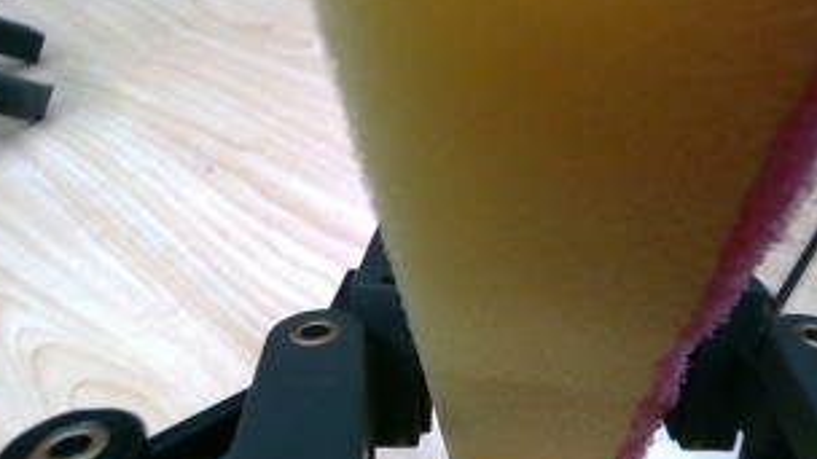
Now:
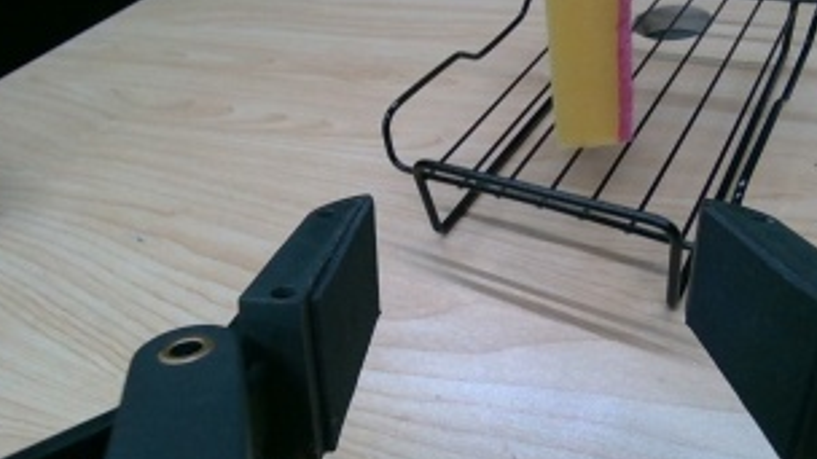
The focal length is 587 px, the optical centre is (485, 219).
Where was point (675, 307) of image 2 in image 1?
hidden
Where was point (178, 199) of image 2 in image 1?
[250, 134]
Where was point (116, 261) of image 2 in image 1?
[184, 188]
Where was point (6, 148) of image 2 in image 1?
[79, 37]
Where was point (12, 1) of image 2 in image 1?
out of view
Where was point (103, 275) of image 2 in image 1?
[170, 199]
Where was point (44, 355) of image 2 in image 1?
[108, 273]
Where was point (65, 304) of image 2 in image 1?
[131, 223]
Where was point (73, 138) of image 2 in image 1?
[147, 40]
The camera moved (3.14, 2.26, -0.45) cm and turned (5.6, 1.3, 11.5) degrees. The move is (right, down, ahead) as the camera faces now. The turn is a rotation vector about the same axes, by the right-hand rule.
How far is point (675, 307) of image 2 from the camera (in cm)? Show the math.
Match in image 1: hidden, so can't triangulate
Depth by eye: about 21.7 cm
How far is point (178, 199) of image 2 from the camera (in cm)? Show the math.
Match in image 1: (250, 134)
Lens distortion: small
With the camera's turn undone = (250, 134) rotated by (-5.6, -1.3, -11.5) degrees = (229, 241)
Disparity in x = 229 - 178 = 51 px
Pixels from centre = 229 - 485 = -256 px
Depth = (focal length * move right - pixels from centre * move ahead) / disparity = (587 * 3.14 - (-256) * (-0.45)) / 51 = (1843.18 - 115.2) / 51 = 1727.98 / 51 = 33.9 cm
